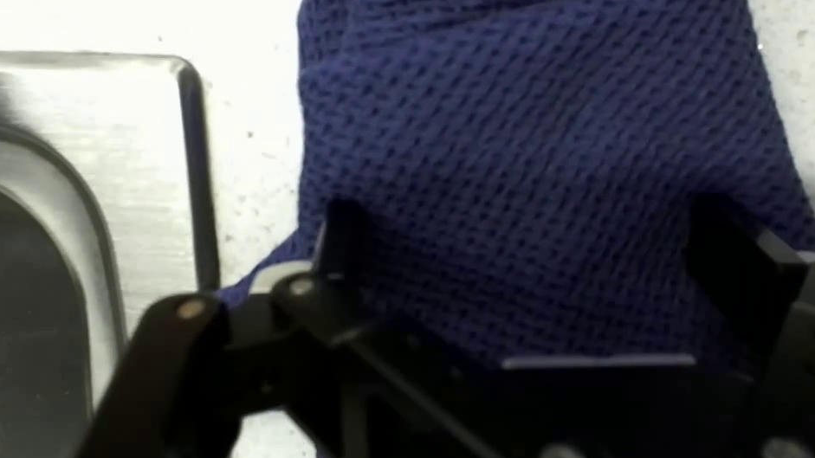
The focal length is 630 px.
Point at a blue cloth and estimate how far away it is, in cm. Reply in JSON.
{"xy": [536, 96], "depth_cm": 14.1}
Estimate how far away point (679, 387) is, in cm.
8.8
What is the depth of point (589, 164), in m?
0.143
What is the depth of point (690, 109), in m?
0.145
